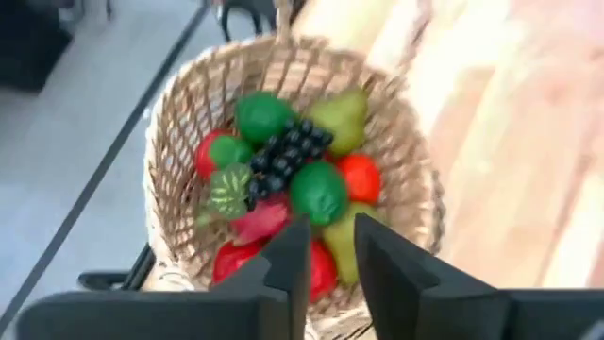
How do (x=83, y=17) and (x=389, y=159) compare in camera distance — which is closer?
(x=389, y=159)

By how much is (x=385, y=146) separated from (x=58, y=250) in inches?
77.99

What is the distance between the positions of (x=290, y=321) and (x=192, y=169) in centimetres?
42.8

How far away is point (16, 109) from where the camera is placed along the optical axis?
6.458ft

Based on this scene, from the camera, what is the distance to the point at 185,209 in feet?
1.50

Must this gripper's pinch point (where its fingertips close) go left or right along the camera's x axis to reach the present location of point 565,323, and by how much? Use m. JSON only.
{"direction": "right", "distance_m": 0.020}

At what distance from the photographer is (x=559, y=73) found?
0.43 m

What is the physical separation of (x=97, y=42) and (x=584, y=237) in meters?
2.53

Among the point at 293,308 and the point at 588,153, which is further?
the point at 588,153

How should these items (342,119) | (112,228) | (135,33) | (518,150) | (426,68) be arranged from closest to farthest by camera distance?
(342,119) → (518,150) → (426,68) → (112,228) → (135,33)

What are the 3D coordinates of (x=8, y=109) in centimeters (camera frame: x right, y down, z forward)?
(-194.5, -41.9, 198.4)

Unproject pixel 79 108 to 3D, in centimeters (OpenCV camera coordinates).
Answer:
(-138.9, -40.1, 186.8)

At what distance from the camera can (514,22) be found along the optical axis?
470 mm

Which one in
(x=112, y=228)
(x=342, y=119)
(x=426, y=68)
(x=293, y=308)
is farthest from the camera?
(x=112, y=228)

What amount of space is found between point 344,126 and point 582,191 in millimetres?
321

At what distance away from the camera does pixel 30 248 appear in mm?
1667

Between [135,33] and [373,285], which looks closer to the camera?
[373,285]

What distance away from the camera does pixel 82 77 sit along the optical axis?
6.332ft

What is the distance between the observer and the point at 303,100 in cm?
42.7

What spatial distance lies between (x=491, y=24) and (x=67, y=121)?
7.331 ft

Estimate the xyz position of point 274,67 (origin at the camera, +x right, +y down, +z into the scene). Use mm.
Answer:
(-37, -129, 372)

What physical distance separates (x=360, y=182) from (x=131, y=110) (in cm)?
180.5

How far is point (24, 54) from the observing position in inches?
72.49

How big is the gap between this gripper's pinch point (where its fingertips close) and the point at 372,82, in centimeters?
26.0

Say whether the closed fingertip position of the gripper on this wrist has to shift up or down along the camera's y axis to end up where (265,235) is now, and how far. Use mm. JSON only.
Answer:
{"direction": "down", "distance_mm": 57}

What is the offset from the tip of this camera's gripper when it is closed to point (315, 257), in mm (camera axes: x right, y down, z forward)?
(3, 81, 252)

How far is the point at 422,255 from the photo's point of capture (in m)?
0.07
